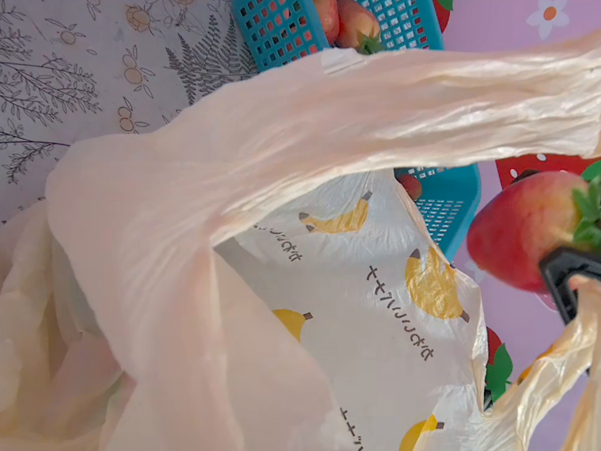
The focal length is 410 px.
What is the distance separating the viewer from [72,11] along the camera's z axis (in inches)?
12.52

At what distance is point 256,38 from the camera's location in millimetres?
413

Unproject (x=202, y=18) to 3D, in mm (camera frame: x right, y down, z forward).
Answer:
(-82, -169, 393)

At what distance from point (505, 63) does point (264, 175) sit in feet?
0.242

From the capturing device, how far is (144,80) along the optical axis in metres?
0.346

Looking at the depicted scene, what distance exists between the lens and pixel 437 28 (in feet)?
1.691

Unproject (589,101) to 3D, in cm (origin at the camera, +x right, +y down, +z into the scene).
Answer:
(9.2, -3.7, 12.1)

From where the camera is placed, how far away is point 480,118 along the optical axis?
11.5cm

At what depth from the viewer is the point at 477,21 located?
70.5 centimetres

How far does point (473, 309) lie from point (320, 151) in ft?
0.410

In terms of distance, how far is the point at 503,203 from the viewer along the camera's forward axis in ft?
0.767

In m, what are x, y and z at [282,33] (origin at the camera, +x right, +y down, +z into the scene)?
(-0.013, -0.156, 0.379)

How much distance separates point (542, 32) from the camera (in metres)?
0.632

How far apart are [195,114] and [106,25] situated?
0.862 ft

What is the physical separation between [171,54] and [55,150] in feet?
0.403

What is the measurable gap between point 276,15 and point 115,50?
5.14 inches

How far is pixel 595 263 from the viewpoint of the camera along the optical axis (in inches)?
7.27

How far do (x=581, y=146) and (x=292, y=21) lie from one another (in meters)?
0.283
